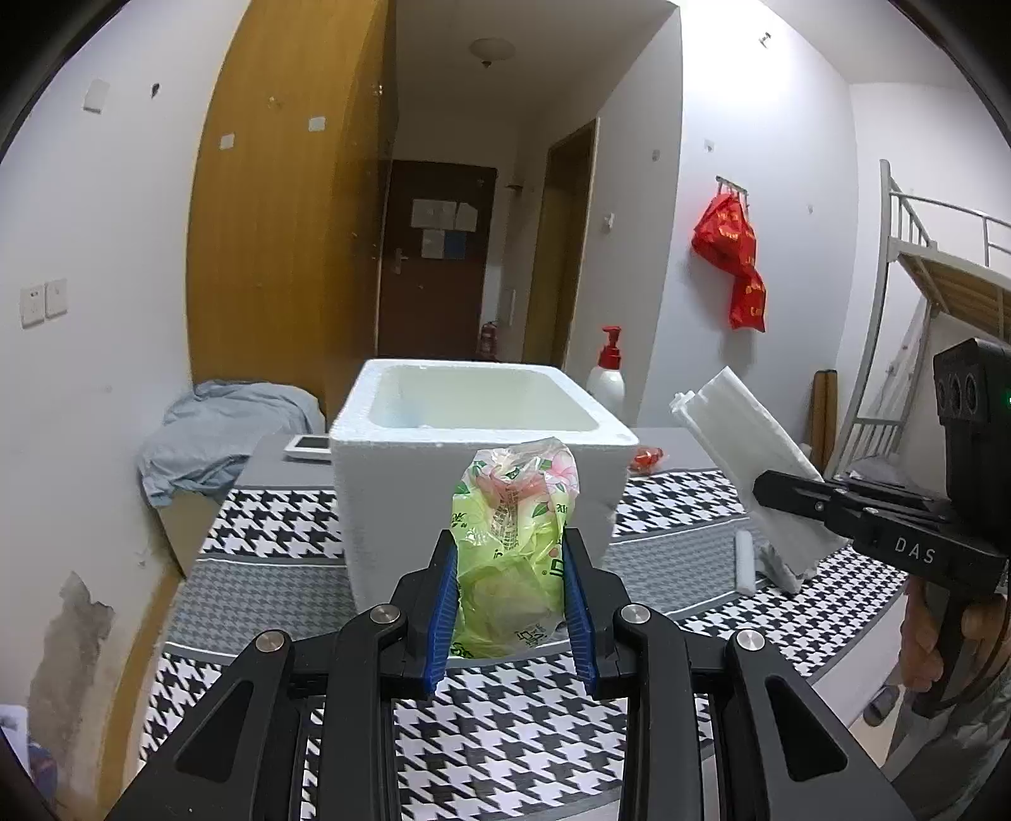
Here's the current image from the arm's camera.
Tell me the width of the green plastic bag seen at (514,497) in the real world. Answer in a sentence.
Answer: That'd be about 3.0 centimeters.
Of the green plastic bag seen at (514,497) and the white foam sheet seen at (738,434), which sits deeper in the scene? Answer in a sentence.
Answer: The more distant is the white foam sheet.
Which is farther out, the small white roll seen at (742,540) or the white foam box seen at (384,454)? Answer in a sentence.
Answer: The small white roll is further away.
